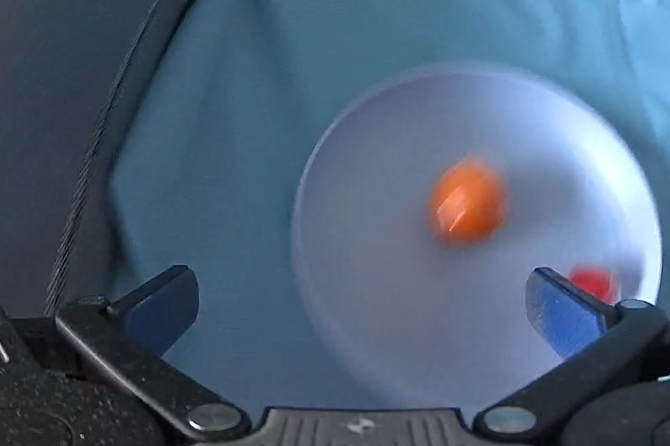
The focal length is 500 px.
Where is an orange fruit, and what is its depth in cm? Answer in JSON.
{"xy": [468, 203], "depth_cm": 24.3}
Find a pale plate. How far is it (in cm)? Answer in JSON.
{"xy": [637, 173], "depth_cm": 26.0}
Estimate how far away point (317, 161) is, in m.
0.257
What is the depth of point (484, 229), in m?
0.247
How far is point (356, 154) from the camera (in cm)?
26.9
